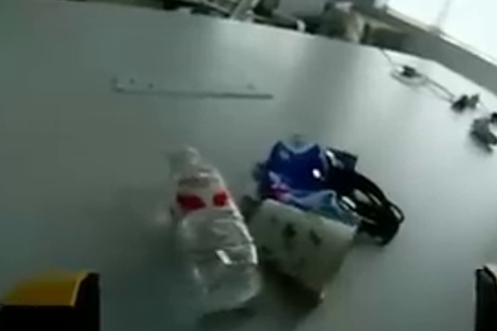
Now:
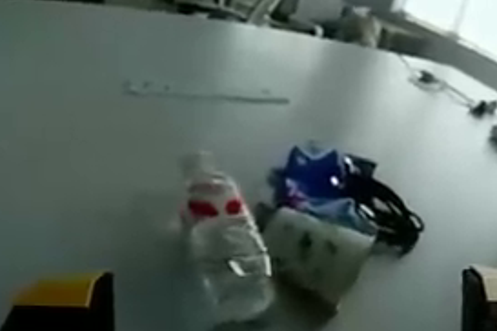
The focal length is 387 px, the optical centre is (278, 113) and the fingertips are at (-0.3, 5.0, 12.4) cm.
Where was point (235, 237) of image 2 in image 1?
[222, 229]
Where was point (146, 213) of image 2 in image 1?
[131, 208]
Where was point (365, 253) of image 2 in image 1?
[347, 244]
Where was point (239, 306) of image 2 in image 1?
[227, 295]
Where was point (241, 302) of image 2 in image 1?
[229, 292]
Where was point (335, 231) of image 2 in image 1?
[319, 222]
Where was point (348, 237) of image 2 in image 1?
[331, 228]
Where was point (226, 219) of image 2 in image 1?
[213, 211]
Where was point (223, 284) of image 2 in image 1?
[212, 274]
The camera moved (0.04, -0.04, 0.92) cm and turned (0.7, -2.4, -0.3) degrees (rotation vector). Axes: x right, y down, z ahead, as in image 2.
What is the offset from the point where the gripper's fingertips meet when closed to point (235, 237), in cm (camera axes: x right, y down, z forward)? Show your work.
Match in image 1: (222, 229)
Lens distortion: small
With the camera's turn undone = (222, 229) rotated by (-0.7, 2.4, 0.3) degrees = (238, 233)
Shift in y = 233 - 237 = -4 px, too small to triangulate
Depth by eye ≈ 27.5 cm
Right of the camera ≈ -3.2 cm
Down from the camera ≈ 9.2 cm
Offset = (right, down, depth) - fingertips = (-3.2, 9.2, 27.5) - (-0.3, 5.0, 12.4) = (-2.9, 4.2, 15.1) cm
Between the fingers? no
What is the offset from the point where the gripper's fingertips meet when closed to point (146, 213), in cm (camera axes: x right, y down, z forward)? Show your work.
Match in image 1: (131, 208)
Lens distortion: too large to triangulate
Depth by eye ≈ 33.8 cm
Right of the camera ≈ -12.3 cm
Down from the camera ≈ 9.3 cm
Offset = (right, down, depth) - fingertips = (-12.3, 9.3, 33.8) - (-0.3, 5.0, 12.4) = (-12.0, 4.3, 21.4) cm
Between the fingers? no
